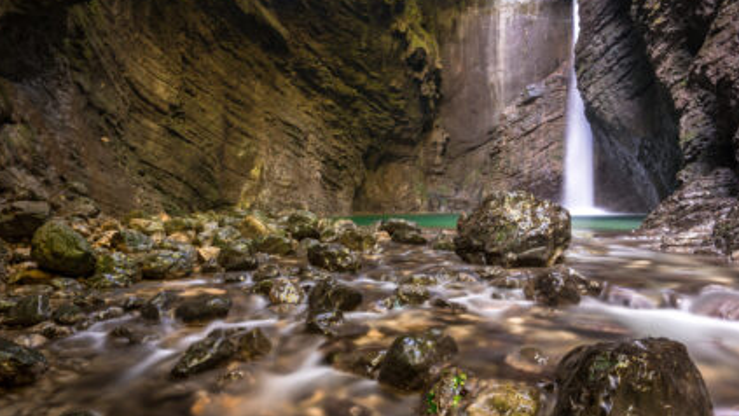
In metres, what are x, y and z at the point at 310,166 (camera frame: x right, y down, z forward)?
(-2.75, -1.94, 18.04)

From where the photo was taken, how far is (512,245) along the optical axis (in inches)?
169

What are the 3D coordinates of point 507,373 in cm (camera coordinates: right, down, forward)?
(77, 92, 183)

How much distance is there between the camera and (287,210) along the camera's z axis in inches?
628

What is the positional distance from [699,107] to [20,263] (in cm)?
1122

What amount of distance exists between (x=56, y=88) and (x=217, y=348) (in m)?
7.42

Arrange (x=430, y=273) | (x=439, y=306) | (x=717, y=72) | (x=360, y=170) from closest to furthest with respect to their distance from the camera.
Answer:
(x=439, y=306), (x=430, y=273), (x=717, y=72), (x=360, y=170)

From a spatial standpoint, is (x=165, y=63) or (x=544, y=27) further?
(x=544, y=27)

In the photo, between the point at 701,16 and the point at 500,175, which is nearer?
the point at 701,16

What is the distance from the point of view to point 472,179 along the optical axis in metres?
24.3

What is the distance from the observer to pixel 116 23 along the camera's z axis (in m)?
10.1

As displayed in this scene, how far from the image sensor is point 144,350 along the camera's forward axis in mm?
2492

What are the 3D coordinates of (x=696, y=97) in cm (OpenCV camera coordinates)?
(715, -240, 717)

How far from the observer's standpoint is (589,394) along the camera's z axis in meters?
1.05

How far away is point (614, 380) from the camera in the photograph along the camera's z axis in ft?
3.43

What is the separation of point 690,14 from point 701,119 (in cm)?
264

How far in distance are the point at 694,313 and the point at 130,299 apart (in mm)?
4744

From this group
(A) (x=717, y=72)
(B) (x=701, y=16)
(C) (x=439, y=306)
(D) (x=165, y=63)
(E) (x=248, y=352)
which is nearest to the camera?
(E) (x=248, y=352)

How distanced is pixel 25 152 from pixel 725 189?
446 inches

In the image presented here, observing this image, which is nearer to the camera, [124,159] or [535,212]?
[535,212]

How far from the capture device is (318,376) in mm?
2062

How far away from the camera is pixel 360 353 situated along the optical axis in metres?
2.14

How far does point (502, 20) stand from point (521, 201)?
956 inches
